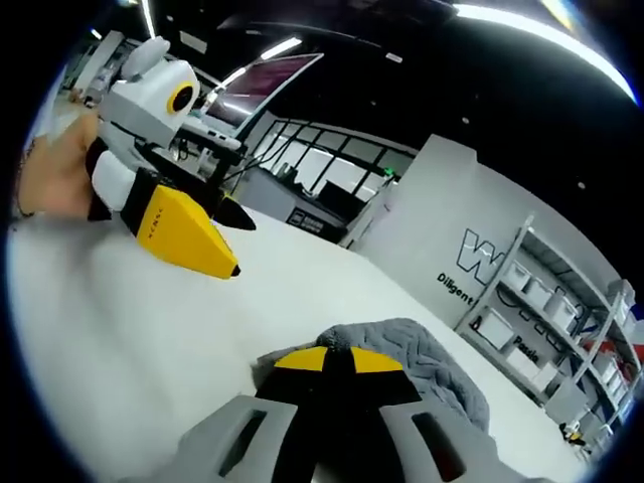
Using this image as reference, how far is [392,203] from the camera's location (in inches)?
105.51

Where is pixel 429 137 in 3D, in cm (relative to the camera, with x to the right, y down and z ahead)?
(146.5, -174.8, 270.0)

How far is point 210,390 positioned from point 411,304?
2.405ft

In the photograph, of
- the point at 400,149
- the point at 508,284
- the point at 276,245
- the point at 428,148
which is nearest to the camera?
the point at 276,245

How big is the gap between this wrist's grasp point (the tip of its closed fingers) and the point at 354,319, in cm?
21.1

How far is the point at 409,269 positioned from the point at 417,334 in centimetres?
247.2

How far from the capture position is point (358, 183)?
391.1cm

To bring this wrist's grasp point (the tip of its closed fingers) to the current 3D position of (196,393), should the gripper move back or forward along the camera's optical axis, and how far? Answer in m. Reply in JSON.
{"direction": "back", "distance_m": 0.041}

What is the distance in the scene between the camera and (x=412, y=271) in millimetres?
2503

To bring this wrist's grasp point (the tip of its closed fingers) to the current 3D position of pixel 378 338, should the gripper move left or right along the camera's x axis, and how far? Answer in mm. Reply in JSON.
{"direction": "right", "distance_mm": 32}

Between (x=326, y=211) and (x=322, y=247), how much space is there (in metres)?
1.920

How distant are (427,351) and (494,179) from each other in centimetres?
294.0

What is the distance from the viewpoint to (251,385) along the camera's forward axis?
0.394 feet

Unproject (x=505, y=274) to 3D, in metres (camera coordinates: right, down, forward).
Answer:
(1.655, 0.222, 1.552)

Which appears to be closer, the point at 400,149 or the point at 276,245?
the point at 276,245

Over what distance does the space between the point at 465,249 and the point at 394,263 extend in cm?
91.5

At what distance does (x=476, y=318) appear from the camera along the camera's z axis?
1755 mm

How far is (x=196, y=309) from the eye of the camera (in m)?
0.148

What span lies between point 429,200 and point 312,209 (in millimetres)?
1477

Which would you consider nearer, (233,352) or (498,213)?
(233,352)

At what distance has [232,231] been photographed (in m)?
0.336

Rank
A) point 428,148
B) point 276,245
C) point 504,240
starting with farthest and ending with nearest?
point 428,148 > point 504,240 > point 276,245

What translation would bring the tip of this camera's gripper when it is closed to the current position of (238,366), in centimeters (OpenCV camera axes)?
(-8.1, 3.0, 0.1)

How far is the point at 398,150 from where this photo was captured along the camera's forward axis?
3531 millimetres

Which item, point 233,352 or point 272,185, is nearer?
point 233,352

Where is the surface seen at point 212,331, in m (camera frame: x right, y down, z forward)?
(-0.096, 0.064, 0.141)

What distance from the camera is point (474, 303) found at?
2.014 m
